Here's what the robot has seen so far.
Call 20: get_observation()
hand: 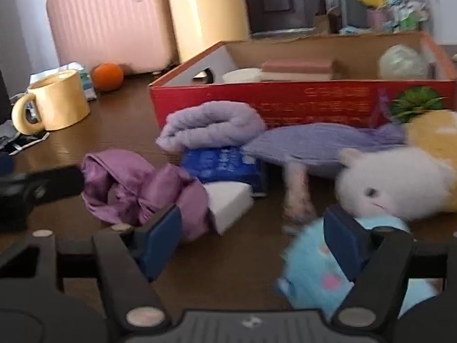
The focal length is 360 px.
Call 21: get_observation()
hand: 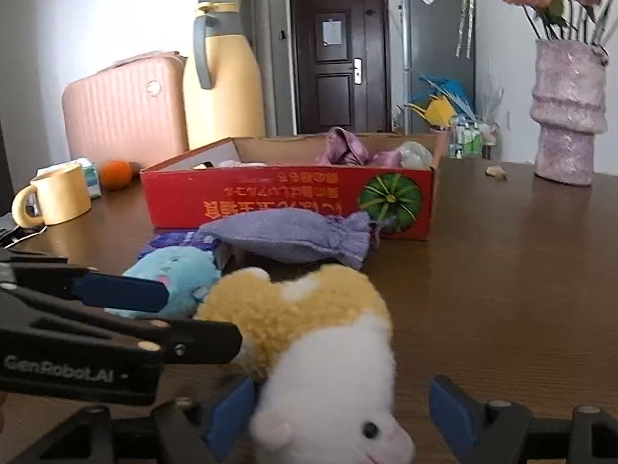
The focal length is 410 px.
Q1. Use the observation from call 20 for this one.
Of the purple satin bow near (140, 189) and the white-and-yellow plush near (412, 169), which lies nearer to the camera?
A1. the white-and-yellow plush

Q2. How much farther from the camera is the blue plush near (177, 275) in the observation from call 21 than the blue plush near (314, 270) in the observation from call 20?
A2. 0.085 meters

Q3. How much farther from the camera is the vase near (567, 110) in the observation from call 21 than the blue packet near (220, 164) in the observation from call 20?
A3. 0.219 meters

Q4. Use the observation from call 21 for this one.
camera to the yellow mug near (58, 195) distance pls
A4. approx. 0.509 meters

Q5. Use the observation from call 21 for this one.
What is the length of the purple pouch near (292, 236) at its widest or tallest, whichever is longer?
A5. approx. 0.150 meters

